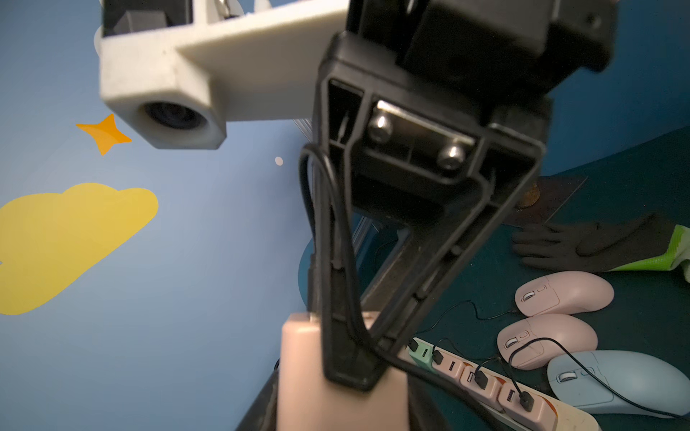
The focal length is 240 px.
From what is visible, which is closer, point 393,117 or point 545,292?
point 393,117

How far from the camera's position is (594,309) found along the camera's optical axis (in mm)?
325

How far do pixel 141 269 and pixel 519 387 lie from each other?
579mm

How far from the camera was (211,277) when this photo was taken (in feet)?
1.631

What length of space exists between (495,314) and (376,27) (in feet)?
1.522

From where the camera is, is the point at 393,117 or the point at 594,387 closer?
the point at 393,117

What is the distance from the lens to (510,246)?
0.476 m

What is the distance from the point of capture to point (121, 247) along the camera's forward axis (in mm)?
409

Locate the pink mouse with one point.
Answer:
(546, 346)

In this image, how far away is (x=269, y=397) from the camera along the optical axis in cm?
7.6

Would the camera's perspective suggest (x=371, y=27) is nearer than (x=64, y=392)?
Yes

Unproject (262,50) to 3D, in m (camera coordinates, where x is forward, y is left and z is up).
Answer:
(0.078, 0.025, 0.056)

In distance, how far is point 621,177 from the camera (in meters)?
0.430

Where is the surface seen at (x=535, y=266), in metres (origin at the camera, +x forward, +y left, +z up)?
(0.409, -0.331, -0.050)

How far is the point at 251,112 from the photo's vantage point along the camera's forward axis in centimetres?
10.3

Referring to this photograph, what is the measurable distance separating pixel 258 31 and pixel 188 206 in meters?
0.499

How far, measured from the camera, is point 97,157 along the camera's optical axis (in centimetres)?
40.5

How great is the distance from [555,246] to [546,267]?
39 mm
